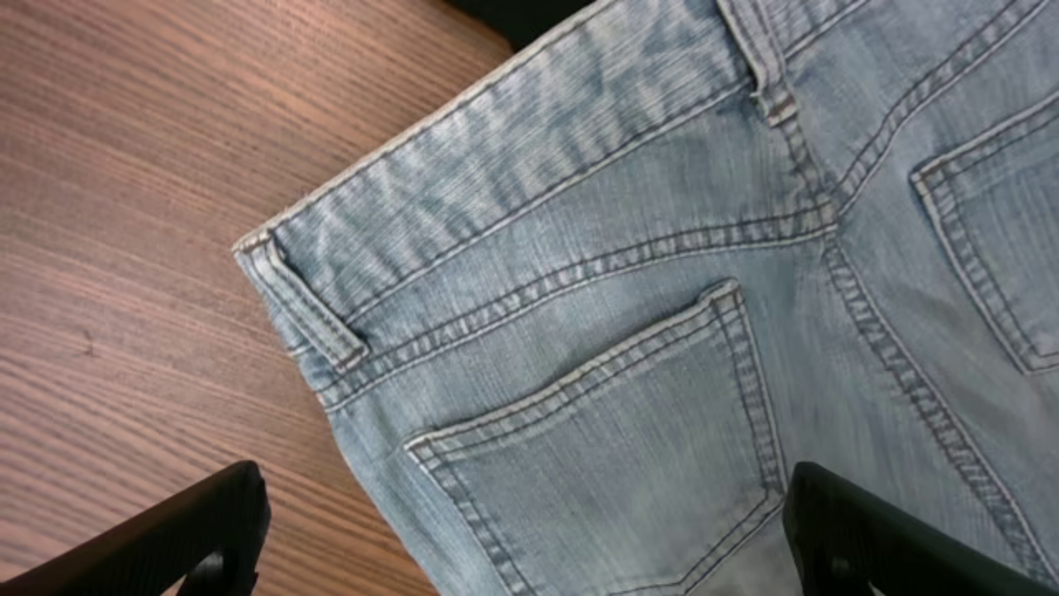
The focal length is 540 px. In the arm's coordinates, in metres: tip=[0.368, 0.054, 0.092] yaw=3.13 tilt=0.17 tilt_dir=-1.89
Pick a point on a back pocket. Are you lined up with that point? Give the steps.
Back pocket: pixel (613, 480)
Where the gripper would land: (514, 310)
Offset right in the picture ≈ 0.040 m
Offset up in the picture ≈ -0.073 m
Picture right, in the arm's axes = (cos(yaw), sin(yaw)) = (cos(3.13), sin(3.13)) = (-1.000, 0.012)
Picture up, in the arm's axes = (-sin(yaw), cos(yaw)) = (-0.012, -1.000)
Move = offset right · picture right + offset up · picture up = 0.040 · (-1.000, 0.012) + (-0.073) · (-0.012, -1.000) = (-0.039, 0.073) m
Target = tip + move = (0.368, 0.054) + (-0.039, 0.073) = (0.329, 0.127) m
Distance to move = √((-0.039)² + 0.073²) = 0.083 m
Lined up (within 0.02 m)? 0.083 ≥ 0.02, so no
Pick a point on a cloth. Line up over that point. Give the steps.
Cloth: pixel (679, 275)
Where the gripper would land: (514, 310)
Offset right in the picture ≈ 0.060 m
Offset up in the picture ≈ 0.012 m
Picture right, in the arm's axes = (cos(yaw), sin(yaw)) = (cos(3.13), sin(3.13)) = (-1.000, 0.012)
Picture up, in the arm's axes = (-sin(yaw), cos(yaw)) = (-0.012, -1.000)
Move = offset right · picture right + offset up · picture up = 0.060 · (-1.000, 0.012) + 0.012 · (-0.012, -1.000) = (-0.060, -0.011) m
Target = tip + move = (0.368, 0.054) + (-0.060, -0.011) = (0.308, 0.043) m
Distance to move = √((-0.060)² + (-0.011)²) = 0.061 m
Lined up before moving (within 0.02 m)? 0.061 ≥ 0.02, so no
